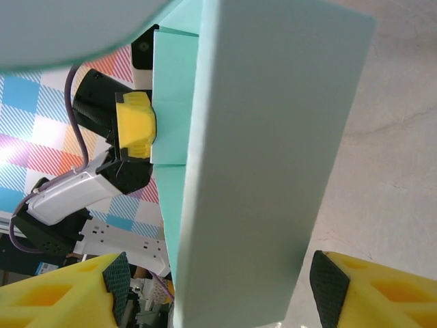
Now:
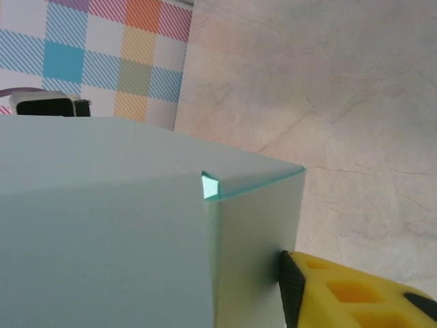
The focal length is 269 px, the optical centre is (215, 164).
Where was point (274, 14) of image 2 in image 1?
out of view
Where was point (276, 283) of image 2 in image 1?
moved
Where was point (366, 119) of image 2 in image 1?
out of view
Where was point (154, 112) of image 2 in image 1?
hidden
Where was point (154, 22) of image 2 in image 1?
out of view
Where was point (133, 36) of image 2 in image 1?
out of view
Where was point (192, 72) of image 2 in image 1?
hidden
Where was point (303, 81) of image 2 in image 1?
out of view
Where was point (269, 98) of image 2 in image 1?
[407, 74]
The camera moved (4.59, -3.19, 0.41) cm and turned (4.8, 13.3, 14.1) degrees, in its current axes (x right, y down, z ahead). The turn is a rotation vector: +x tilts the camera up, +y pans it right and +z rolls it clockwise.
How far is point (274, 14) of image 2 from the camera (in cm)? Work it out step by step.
In image 1: out of view, so can't triangulate
Estimated depth: about 36.2 cm
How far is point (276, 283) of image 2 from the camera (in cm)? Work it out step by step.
In image 1: it moved, so can't triangulate
Estimated depth: about 9.3 cm
